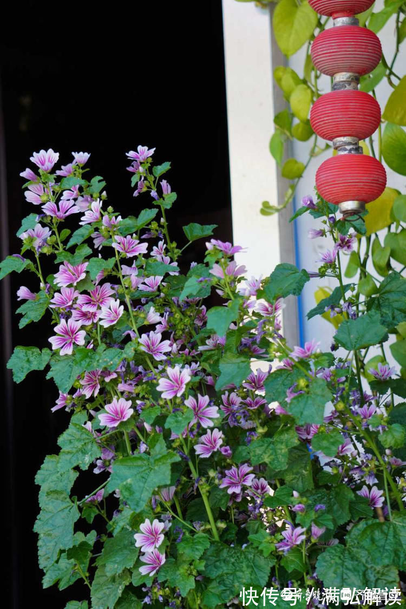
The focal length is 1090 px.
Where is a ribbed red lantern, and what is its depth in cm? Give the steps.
Pixel: (346, 50)
Endpoints: (311, 52), (381, 48)
Size in the image = √((381 − 311)² + (52 − 48)²) = 70 px
Actual size ≈ 8.3 cm
Distance from the camera = focal length × actual size ÷ size in the image = 1090 × 8.3 ÷ 70 = 129.2 cm
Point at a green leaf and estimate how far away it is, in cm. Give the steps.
Pixel: (54, 526)
Endpoints: (45, 569), (62, 491)
Size in the image = √((62 − 45)² + (569 − 491)²) = 80 px
Actual size ≈ 8.7 cm
Distance from the camera = focal length × actual size ÷ size in the image = 1090 × 8.7 ÷ 80 = 118.5 cm
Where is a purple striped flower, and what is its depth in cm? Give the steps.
Pixel: (67, 336)
Endpoints: (57, 348), (79, 322)
Size in the image = √((79 − 57)² + (348 − 322)²) = 34 px
Actual size ≈ 3.7 cm
Distance from the camera = focal length × actual size ÷ size in the image = 1090 × 3.7 ÷ 34 = 118.6 cm
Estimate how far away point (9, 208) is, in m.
1.73
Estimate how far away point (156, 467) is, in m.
1.07
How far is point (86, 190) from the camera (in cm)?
125.0
